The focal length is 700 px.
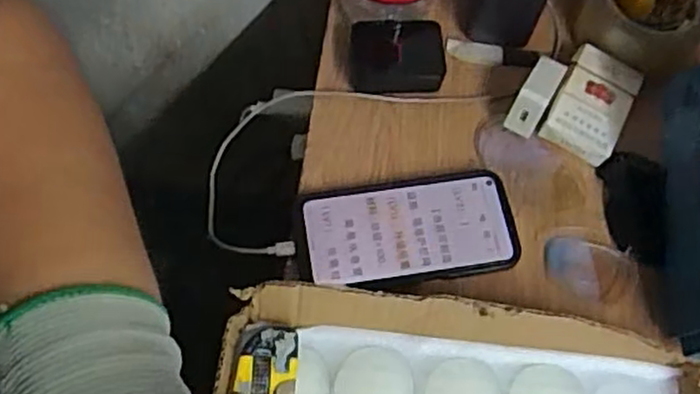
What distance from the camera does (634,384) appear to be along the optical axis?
0.48 metres

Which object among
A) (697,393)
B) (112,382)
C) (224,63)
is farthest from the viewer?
(224,63)

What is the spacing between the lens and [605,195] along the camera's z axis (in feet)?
1.90

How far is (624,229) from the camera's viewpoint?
57.6cm

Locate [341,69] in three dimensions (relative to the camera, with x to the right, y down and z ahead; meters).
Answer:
(-0.007, -0.109, 0.600)

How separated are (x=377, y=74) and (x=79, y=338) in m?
0.41

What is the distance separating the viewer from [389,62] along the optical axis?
1.921 feet

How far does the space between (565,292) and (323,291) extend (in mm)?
192

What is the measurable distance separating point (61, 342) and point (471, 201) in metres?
0.38

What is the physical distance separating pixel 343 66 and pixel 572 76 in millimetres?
192

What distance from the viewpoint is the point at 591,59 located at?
0.59 metres

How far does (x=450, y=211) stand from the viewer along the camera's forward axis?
1.758 feet

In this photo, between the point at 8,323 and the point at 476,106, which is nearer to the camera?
the point at 8,323

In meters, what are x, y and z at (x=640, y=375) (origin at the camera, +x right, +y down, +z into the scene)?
(0.201, 0.123, 0.483)

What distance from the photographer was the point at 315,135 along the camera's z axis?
576mm

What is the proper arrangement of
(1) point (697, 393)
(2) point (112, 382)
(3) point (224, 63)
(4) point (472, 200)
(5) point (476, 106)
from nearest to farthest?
(2) point (112, 382), (1) point (697, 393), (4) point (472, 200), (5) point (476, 106), (3) point (224, 63)

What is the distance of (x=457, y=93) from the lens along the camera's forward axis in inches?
23.61

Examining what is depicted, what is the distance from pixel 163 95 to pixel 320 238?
527mm

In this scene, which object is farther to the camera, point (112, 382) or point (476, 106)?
point (476, 106)

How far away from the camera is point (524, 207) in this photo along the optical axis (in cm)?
55.5

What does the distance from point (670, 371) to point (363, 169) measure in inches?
10.53

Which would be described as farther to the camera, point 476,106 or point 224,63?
point 224,63

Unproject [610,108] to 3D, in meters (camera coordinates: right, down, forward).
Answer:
(0.214, -0.072, 0.572)
